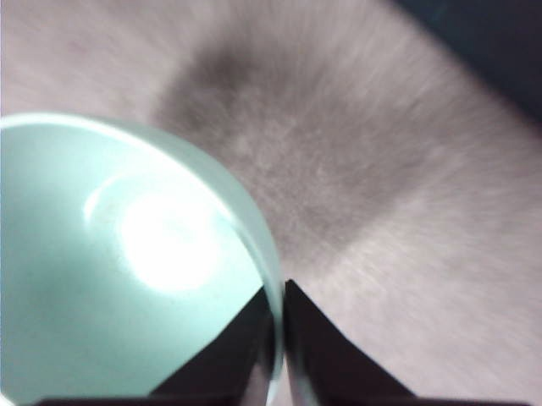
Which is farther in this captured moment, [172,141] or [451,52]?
[451,52]

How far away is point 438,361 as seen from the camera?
0.214 meters

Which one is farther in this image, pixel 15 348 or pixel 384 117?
pixel 384 117

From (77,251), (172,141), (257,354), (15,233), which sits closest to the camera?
(257,354)

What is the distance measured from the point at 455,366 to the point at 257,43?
20.1cm

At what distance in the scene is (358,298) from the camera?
20.7 centimetres

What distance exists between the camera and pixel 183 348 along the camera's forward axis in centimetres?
15.8

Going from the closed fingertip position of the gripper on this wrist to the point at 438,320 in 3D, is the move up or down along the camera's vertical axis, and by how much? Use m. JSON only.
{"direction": "down", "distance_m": 0.034}

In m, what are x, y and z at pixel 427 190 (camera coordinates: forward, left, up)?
(0.186, -0.073, 0.005)

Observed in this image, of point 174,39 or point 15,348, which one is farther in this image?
point 174,39

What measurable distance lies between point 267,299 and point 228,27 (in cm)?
12.6

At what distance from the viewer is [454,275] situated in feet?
0.649

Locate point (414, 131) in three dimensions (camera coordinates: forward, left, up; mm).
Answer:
(178, -64, 33)

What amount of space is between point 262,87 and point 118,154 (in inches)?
2.93

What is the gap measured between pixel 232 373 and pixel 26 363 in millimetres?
104

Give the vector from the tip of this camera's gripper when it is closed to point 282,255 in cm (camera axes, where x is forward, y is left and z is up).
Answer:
(7.9, -0.2, 0.1)

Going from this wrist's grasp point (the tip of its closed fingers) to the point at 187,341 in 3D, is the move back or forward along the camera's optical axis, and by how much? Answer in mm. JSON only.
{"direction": "forward", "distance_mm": 37}

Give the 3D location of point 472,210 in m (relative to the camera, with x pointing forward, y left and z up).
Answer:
(0.187, -0.095, -0.004)

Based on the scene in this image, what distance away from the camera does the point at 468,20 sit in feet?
0.525

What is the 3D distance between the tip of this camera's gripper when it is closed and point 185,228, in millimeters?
59

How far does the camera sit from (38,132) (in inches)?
4.17

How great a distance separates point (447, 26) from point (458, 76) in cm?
2.2

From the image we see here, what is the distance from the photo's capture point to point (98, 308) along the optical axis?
0.158 metres

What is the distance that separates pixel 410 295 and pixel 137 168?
0.150 m

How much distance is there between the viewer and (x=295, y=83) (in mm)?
176

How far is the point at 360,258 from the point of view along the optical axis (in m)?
0.200

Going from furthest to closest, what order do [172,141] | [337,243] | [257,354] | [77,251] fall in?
1. [337,243]
2. [77,251]
3. [172,141]
4. [257,354]
